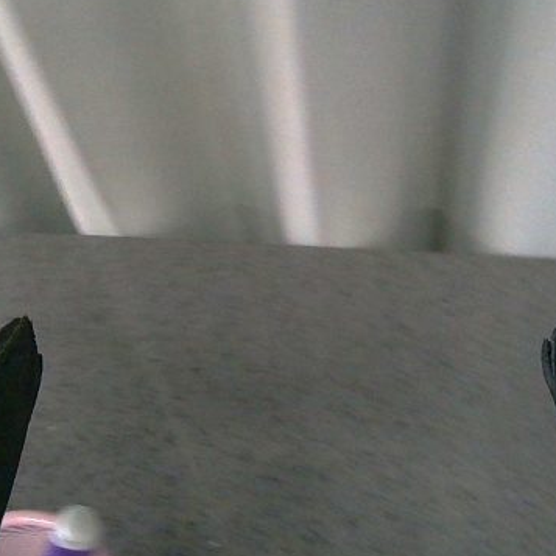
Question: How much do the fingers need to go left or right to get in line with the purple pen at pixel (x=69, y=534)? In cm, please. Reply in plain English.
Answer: The side-to-side move that centers the gripper on the purple pen at pixel (x=69, y=534) is 6.2 centimeters left.

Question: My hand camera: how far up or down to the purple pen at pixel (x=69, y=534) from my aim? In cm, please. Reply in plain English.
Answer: The up/down offset of the purple pen at pixel (x=69, y=534) from the tool axis, in the end effector's frame, is 12.9 centimeters down.

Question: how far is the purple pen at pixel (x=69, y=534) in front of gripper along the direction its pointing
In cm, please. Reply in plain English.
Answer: The fingertips would draw level with the purple pen at pixel (x=69, y=534) after a forward move of 4.5 centimeters.

